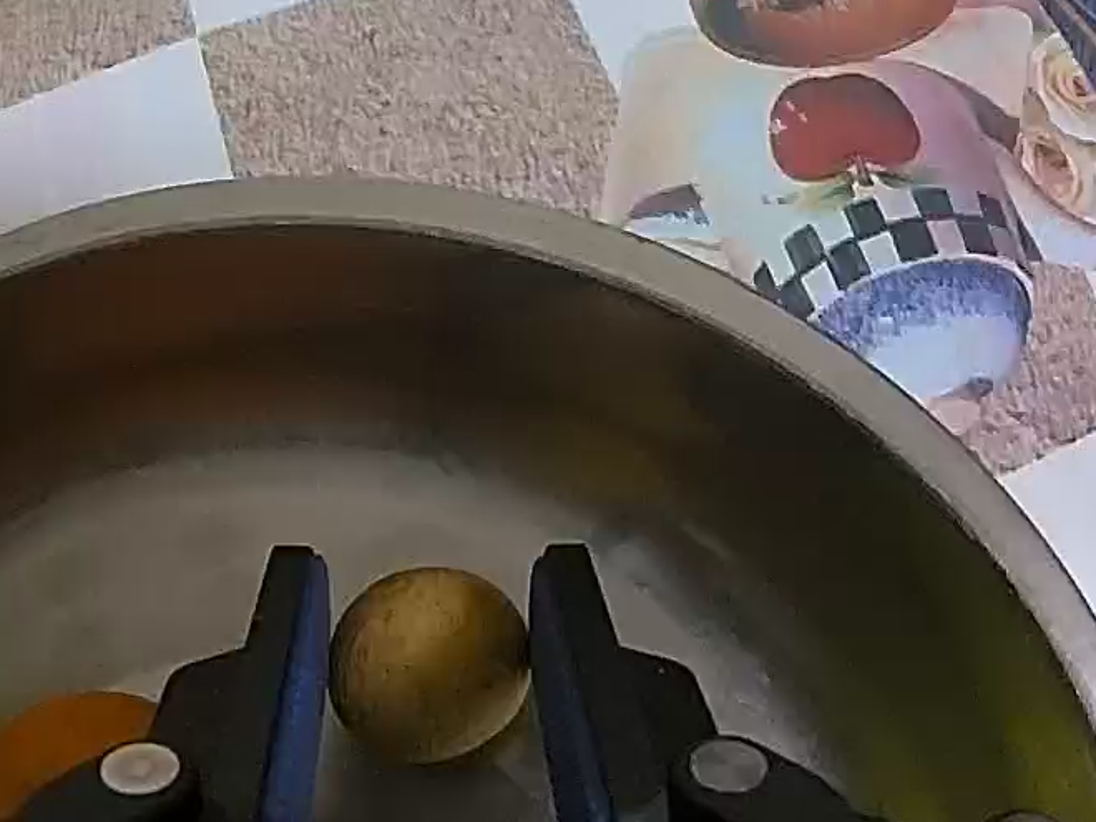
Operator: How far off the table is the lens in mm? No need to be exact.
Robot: 145
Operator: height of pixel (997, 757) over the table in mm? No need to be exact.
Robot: 19
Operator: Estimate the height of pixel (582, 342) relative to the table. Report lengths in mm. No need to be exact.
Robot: 19
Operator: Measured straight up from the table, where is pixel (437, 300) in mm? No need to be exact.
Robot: 19
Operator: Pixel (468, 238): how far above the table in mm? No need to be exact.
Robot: 26
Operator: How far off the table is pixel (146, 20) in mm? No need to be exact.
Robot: 0
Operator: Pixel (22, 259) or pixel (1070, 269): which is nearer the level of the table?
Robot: pixel (1070, 269)
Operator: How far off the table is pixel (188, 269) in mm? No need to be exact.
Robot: 22
